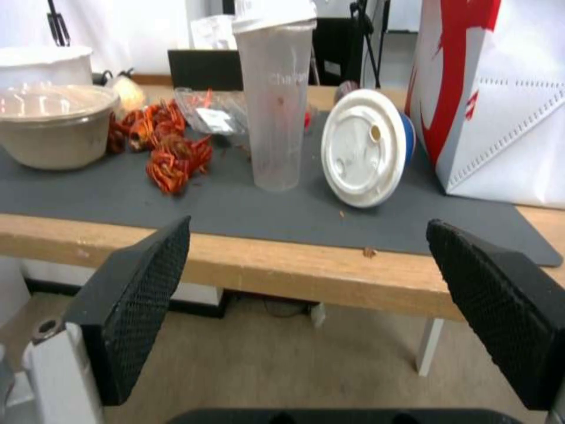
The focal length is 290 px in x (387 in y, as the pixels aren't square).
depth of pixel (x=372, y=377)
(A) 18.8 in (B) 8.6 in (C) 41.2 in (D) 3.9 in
C
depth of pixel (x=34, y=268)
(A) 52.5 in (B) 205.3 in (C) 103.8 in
A
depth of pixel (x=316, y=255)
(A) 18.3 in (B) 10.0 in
B
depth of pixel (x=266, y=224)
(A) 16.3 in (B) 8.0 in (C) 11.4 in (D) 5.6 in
C
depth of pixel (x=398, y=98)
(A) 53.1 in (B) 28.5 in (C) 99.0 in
B
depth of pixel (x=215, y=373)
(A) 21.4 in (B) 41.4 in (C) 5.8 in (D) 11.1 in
B
